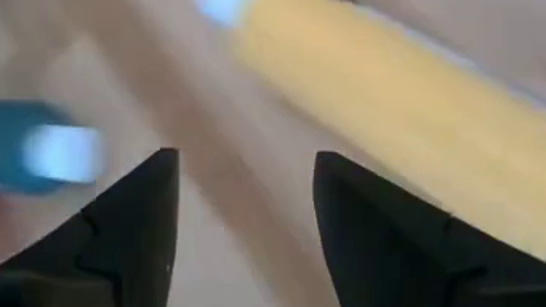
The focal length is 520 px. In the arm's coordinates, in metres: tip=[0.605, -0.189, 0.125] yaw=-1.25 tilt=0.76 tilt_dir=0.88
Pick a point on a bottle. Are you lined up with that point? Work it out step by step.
Bottle: at (409, 104)
Spot straight below the gripper: (360, 196)
Offset right in the image ≈ 0.026 m
Offset up in the image ≈ 0.028 m
Image right, in the arm's axes = (cos(yaw), sin(yaw)) = (cos(-1.25), sin(-1.25)) = (0.315, -0.949)
Image up, in the arm's axes = (-sin(yaw), cos(yaw)) = (0.949, 0.315)
Move = offset right × image right + offset up × image up = 0.026 × (0.315, -0.949) + 0.028 × (0.949, 0.315) = (0.035, -0.016) m
Target = tip + move = (0.605, -0.189) + (0.035, -0.016) = (0.640, -0.205) m
Length of the move = √(0.035² + (-0.016)²) = 0.038 m
Lined up (within 0.02 m)? 0.038 ≥ 0.02, so no
